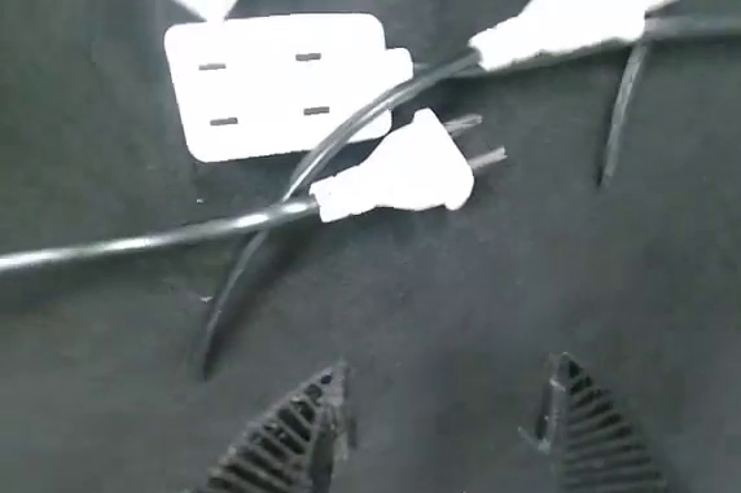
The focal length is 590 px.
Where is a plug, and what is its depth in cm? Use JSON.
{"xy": [416, 171], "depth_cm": 14.9}
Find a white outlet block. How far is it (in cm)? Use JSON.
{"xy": [266, 84], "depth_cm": 13.9}
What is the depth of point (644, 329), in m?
0.192
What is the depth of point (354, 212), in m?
0.150
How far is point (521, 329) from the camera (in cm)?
18.5
